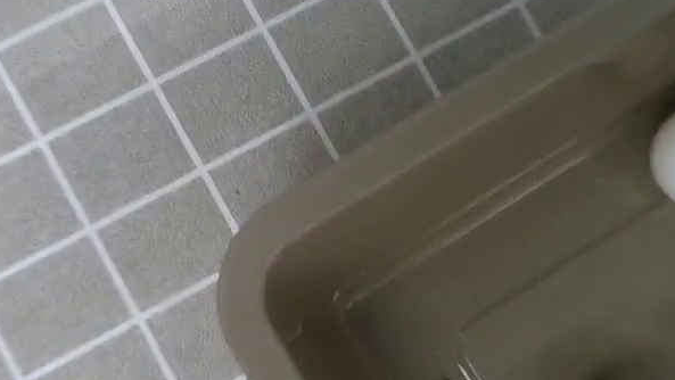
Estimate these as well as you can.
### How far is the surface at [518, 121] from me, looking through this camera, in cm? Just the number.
32.7

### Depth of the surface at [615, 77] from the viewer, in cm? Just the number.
34.0

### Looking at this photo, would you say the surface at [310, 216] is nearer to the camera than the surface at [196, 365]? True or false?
true

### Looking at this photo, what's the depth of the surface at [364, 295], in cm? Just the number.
38.8

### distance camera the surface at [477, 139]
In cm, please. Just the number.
31.8

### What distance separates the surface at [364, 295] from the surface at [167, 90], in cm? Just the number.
10.9

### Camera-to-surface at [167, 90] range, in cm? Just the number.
40.0

